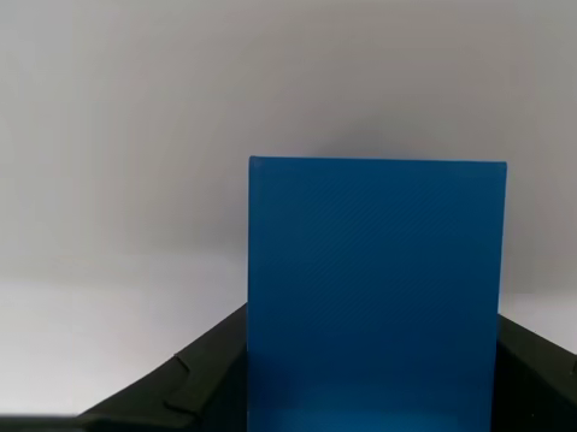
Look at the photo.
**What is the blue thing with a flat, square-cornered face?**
It looks like a plain block or box.

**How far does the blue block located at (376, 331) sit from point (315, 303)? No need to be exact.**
1 centimetre.

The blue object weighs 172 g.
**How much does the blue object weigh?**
172 g

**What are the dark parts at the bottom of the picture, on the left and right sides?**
They look like the fingers of the gripper.

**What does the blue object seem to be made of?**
It seems to be made of plastic with a finely textured surface.

